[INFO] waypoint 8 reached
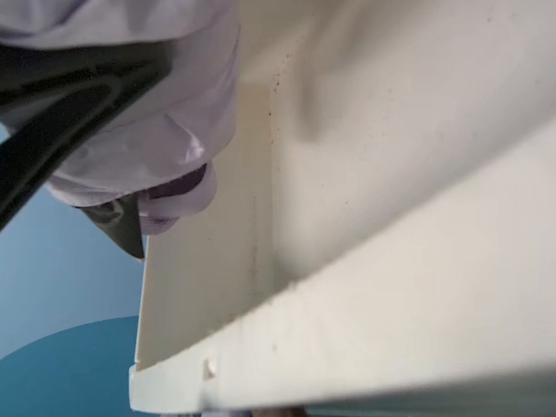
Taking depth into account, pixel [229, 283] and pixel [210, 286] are 10 mm apart.
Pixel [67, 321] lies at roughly 747 mm from the camera.
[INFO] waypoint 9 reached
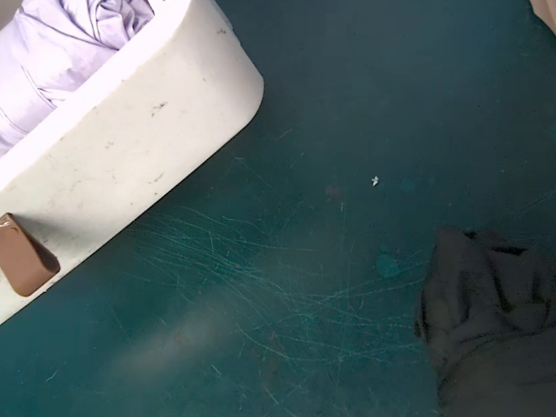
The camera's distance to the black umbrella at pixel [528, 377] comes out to 186 mm.
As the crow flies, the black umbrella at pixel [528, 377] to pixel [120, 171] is 198 mm.
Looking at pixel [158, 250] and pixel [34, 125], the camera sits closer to pixel [34, 125].
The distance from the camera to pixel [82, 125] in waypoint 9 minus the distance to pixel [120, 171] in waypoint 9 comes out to -29 mm.
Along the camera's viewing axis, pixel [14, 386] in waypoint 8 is 739 mm out.
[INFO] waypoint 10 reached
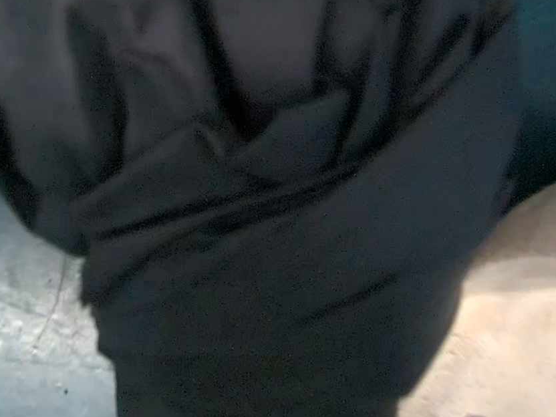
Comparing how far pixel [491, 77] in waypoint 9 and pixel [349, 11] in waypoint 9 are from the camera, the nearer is pixel [491, 77] in waypoint 9.
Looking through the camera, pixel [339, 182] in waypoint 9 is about 290 mm away.
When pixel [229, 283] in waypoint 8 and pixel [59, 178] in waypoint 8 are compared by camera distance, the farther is pixel [229, 283] in waypoint 8.
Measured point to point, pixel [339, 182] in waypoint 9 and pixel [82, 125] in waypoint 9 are 159 mm apart.
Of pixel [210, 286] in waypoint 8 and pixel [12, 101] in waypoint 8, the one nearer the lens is pixel [12, 101] in waypoint 8.
